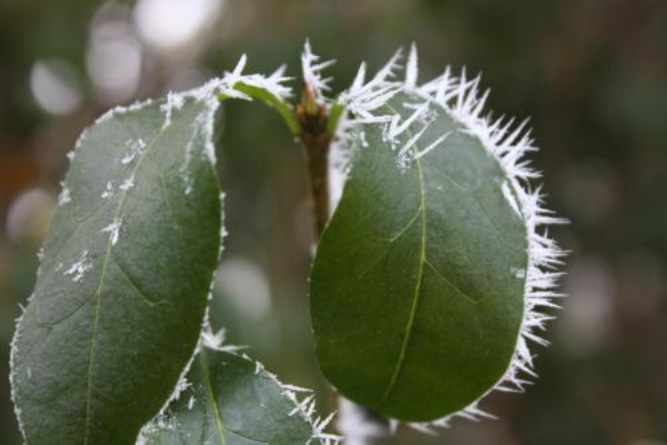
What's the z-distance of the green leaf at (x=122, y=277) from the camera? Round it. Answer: 0.16 m.
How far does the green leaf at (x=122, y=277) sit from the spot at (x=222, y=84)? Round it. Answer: 0.03 m.
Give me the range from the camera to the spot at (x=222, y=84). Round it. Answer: 0.17 m.
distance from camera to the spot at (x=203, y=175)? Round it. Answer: 0.16 m.
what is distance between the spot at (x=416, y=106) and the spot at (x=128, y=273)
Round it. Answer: 0.05 m.
